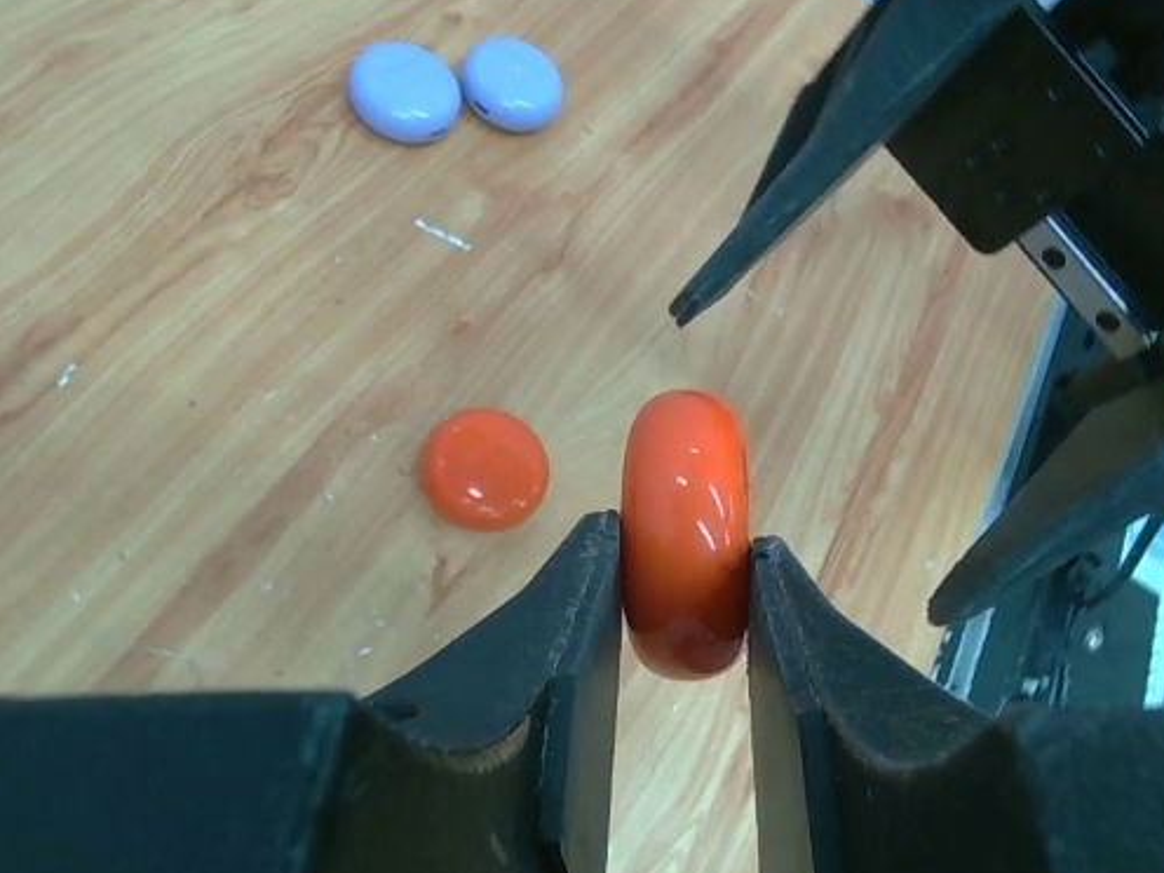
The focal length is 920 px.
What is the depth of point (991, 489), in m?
0.484
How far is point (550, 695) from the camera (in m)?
0.080
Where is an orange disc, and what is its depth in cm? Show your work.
Pixel: (482, 465)
Edge pixels: (418, 469), (547, 469)
Size in pixels = 547 - 418 = 129 px
Actual size: about 4.9 cm
Depth = focal length * actual size / size in pixels = 920 * 4.9 / 129 = 34.9 cm
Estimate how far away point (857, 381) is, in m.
0.476
